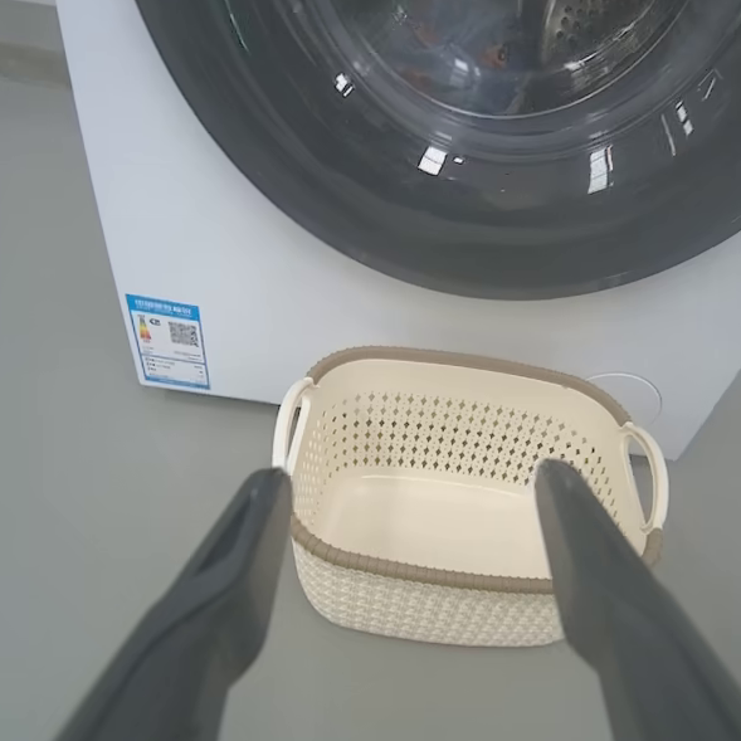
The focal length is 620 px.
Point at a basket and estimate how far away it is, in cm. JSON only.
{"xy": [417, 430], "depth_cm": 59.3}
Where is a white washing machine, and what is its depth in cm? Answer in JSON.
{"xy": [501, 144], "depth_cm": 45.6}
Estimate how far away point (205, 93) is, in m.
0.397
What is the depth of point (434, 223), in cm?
44.2
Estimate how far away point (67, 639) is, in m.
0.445
